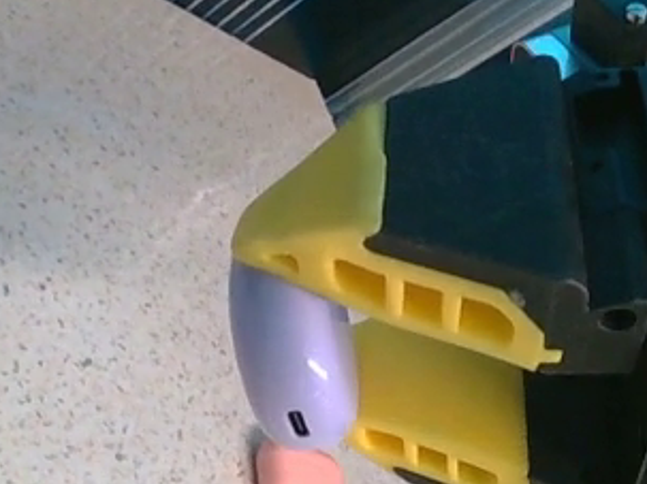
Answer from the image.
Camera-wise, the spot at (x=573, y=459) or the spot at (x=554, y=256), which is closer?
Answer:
spot at (x=554, y=256)
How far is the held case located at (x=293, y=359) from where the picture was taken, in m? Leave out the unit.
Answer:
0.158
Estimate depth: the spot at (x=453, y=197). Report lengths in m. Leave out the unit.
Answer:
0.140
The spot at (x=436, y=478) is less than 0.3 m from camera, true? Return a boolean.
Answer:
True
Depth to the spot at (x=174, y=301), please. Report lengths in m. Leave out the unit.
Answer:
0.446
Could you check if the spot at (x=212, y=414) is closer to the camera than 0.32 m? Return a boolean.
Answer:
False
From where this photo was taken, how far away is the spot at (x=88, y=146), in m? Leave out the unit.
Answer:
0.451
